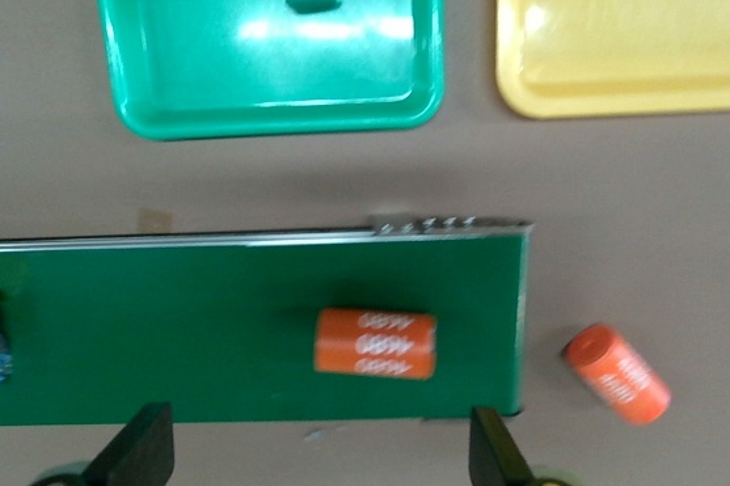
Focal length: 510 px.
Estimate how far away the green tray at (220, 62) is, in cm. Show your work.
True span ≈ 25.1 cm
Opposite edges: (102, 29), (440, 26)
Apparent span = √((440 - 102)² + (29 - 26)²) = 338 px
Distance = focal length · true span / apparent span = 510 · 25.1 / 338 = 37.9 cm
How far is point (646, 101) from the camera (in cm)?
37.8
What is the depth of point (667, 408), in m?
0.475
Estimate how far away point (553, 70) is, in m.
0.395
